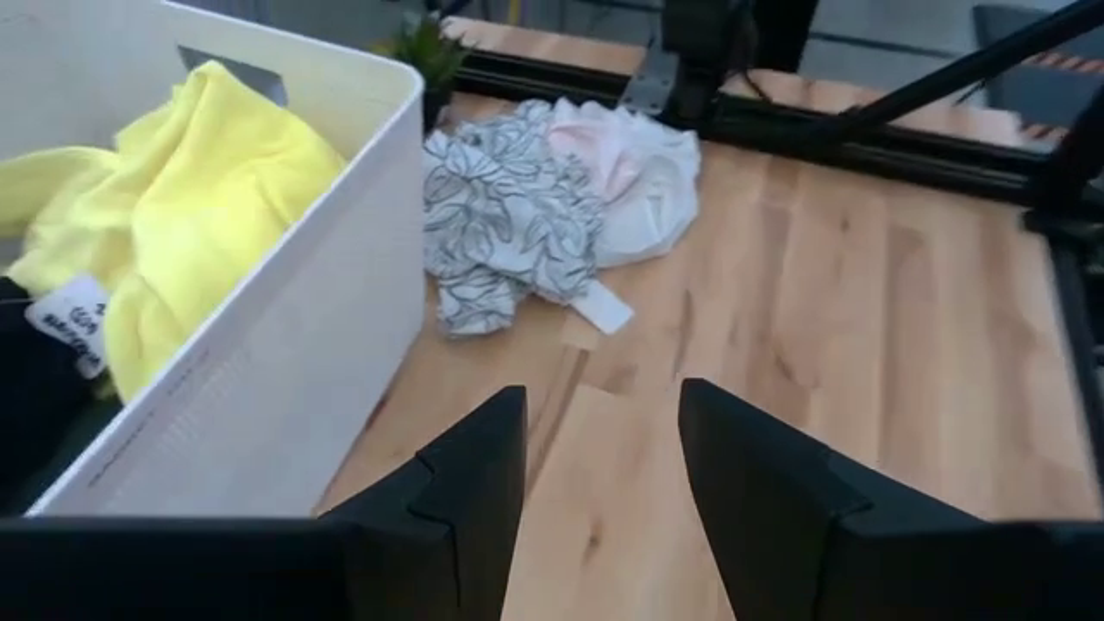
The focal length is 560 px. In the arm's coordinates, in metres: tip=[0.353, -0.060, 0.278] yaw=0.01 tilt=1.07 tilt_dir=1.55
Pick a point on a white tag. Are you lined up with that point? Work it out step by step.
White tag: at (66, 311)
Going straight down, the gripper lands: below the image
Gap right in the image ≈ -0.253 m
Gap up in the image ≈ 0.129 m
Image right, in the arm's axes = (cos(yaw), sin(yaw)) = (cos(0.01), sin(0.01)) = (1.000, 0.010)
Image up, in the arm's axes = (-sin(yaw), cos(yaw)) = (-0.010, 1.000)
Move = gap right * image right + gap up * image up = -0.253 * (1.000, 0.010) + 0.129 * (-0.010, 1.000) = (-0.254, 0.126) m
New position = tip + move = (0.353, -0.060) + (-0.254, 0.126) = (0.099, 0.066) m
Length of the move = sqrt((-0.254)^2 + 0.126^2) = 0.284 m
Lined up (within 0.02 m)? 0.284 >= 0.02, so no
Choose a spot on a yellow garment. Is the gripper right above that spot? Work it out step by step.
Yellow garment: at (159, 216)
Going straight down, the gripper lands: below the image
Gap right in the image ≈ -0.211 m
Gap up in the image ≈ 0.171 m
Image right, in the arm's axes = (cos(yaw), sin(yaw)) = (cos(0.01), sin(0.01)) = (1.000, 0.010)
Image up, in the arm's axes = (-sin(yaw), cos(yaw)) = (-0.010, 1.000)
Move = gap right * image right + gap up * image up = -0.211 * (1.000, 0.010) + 0.171 * (-0.010, 1.000) = (-0.213, 0.169) m
New position = tip + move = (0.353, -0.060) + (-0.213, 0.169) = (0.140, 0.109) m
Length of the move = sqrt((-0.213)^2 + 0.169^2) = 0.272 m
Lined up (within 0.02 m)? 0.272 >= 0.02, so no
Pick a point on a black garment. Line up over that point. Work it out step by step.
Black garment: at (43, 387)
Going straight down, the gripper lands: below the image
Gap right in the image ≈ -0.254 m
Gap up in the image ≈ 0.095 m
Image right, in the arm's axes = (cos(yaw), sin(yaw)) = (cos(0.01), sin(0.01)) = (1.000, 0.010)
Image up, in the arm's axes = (-sin(yaw), cos(yaw)) = (-0.010, 1.000)
Move = gap right * image right + gap up * image up = -0.254 * (1.000, 0.010) + 0.095 * (-0.010, 1.000) = (-0.255, 0.092) m
New position = tip + move = (0.353, -0.060) + (-0.255, 0.092) = (0.098, 0.032) m
Length of the move = sqrt((-0.255)^2 + 0.092^2) = 0.271 m
Lined up to begin with (within 0.02 m)? 0.271 >= 0.02, so no
